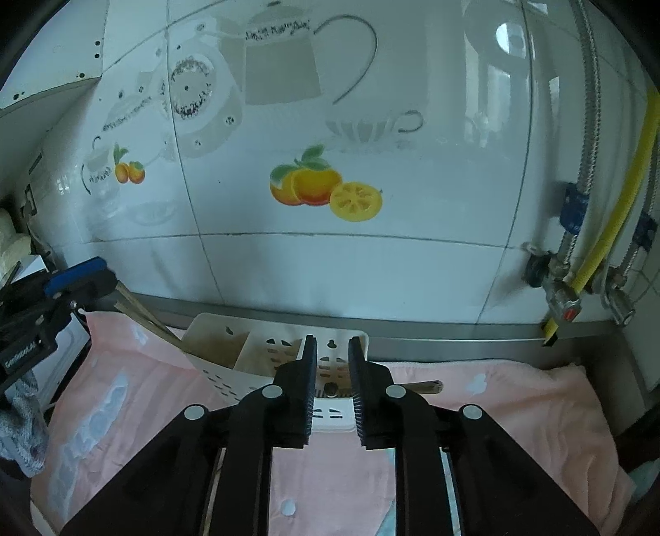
> The holder at (256, 363) or the wooden handle at (429, 386), farther from camera?
a. the holder
b. the wooden handle
a
> How much is the distance from the wooden handle at (429, 386) to the pink cloth at (516, 412)?
a. 28.5 centimetres
b. 14.3 centimetres
c. 20.2 centimetres
d. 40.1 centimetres
a
> Between the steel ledge at (433, 334) and point (374, 236), what's the distance?
a. 13.7 centimetres
b. 6.4 centimetres
c. 3.0 centimetres
a
> Work out how far point (419, 298) is from the camera's viewpoint.
a. 53.9 centimetres
b. 26.5 centimetres
b
